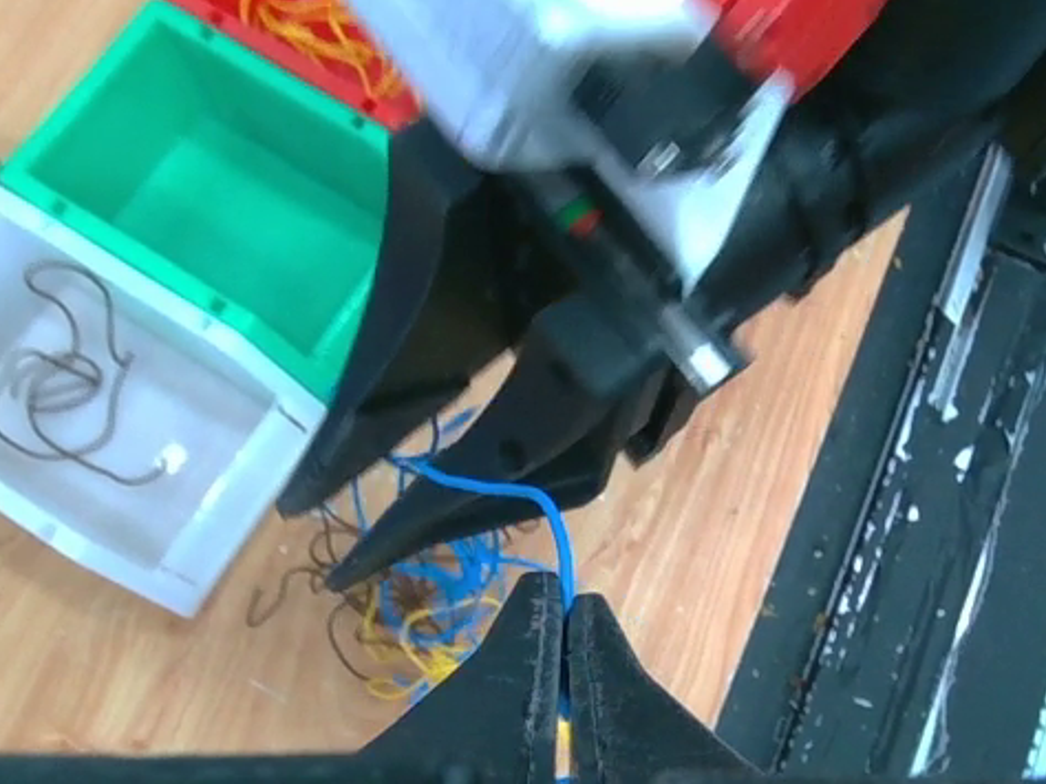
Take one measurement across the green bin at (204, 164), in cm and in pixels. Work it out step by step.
True span ≈ 11.9 cm
Edges: (164, 286), (301, 82)
Apparent span = √((301 − 164)² + (286 − 82)²) = 246 px
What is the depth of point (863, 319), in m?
0.538
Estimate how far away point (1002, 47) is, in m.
0.182
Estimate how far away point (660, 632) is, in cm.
49.1
